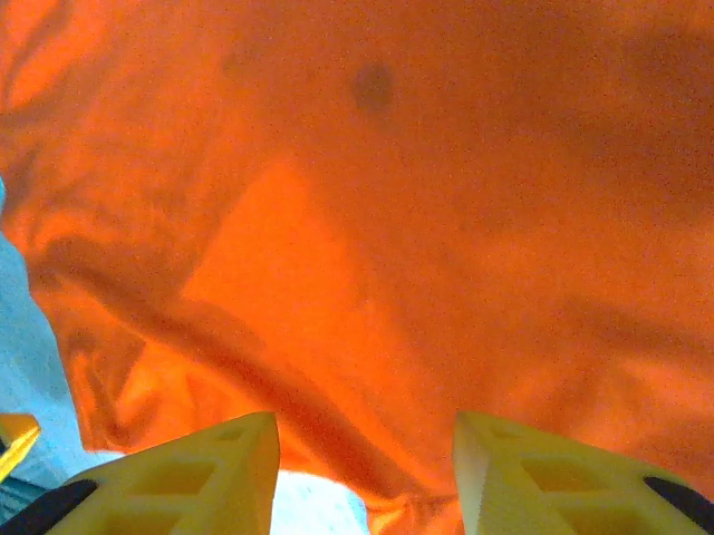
Prompt: Looking at this photo, is point (204, 192) or point (26, 466) farther from where the picture was taken? Return JSON.
Response: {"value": "point (26, 466)"}

Prompt: Camera distance of point (414, 428)? I need it in mm. No need to be exact. Return JSON.
Response: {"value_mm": 221}

Prompt: what depth is point (634, 115) at
I need it in mm. No need to be exact. Return JSON.
Response: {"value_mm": 142}

Prompt: Need to know the nearer one: point (491, 455) or point (676, 369). Return JSON.
Response: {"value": "point (491, 455)"}

Prompt: Could you check if point (613, 514) is closer to the camera than 100 millimetres? Return JSON.
Response: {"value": true}

